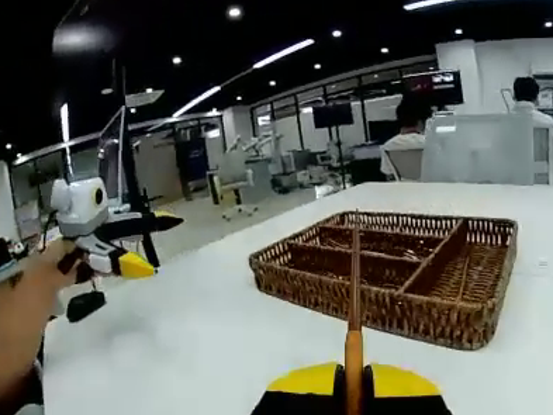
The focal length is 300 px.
(1) Which has more distance from the camera: the point at column 508, row 3 or the point at column 308, row 138?
Solution: the point at column 308, row 138
(2) Find the real distance, not the image one, between the point at column 239, row 201 and the point at column 248, row 289.
Solution: roughly 449 centimeters
(3) Compared with the point at column 239, row 201, is the point at column 542, row 279 closer to the camera? (yes/no)
Solution: yes
(4) Check which of the point at column 248, row 289 and the point at column 479, row 291 is farther from the camera.
Solution: the point at column 248, row 289
(5) Range to the point at column 472, row 76?
Solution: roughly 398 centimeters
(6) distance from the point at column 508, row 3 to the point at column 472, row 76?
Solution: roughly 167 centimeters
(7) How far is it from the point at column 479, row 291 over to the point at column 308, row 138?
Solution: roughly 561 centimeters
